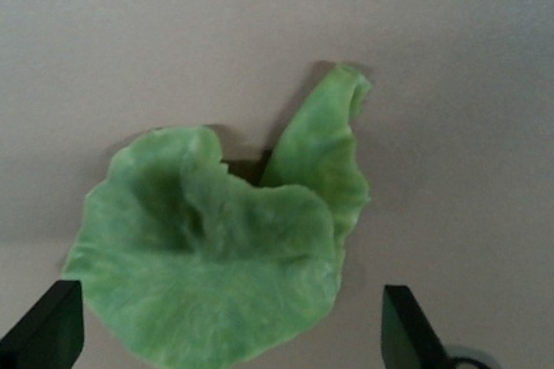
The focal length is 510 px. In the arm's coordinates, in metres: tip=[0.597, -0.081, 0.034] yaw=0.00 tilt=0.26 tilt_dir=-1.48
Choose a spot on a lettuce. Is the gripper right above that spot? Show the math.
Lettuce: at (215, 256)
Where the gripper would land: (234, 286)
Error right in the picture ≈ -0.006 m
Error up in the picture ≈ 0.009 m
Picture right, in the arm's axes = (cos(yaw), sin(yaw)) = (cos(0.00), sin(0.00)) = (1.000, 0.000)
Picture up, in the arm's axes = (-sin(yaw), cos(yaw)) = (0.000, 1.000)
Move = error right · picture right + error up · picture up = -0.006 · (1.000, 0.000) + 0.009 · (0.000, 1.000) = (-0.006, 0.009) m
New position = tip + move = (0.597, -0.081) + (-0.006, 0.009) = (0.591, -0.072) m
Length of the move = √((-0.006)² + 0.009²) = 0.011 m
Lined up (within 0.02 m)? 0.011 < 0.02, so yes
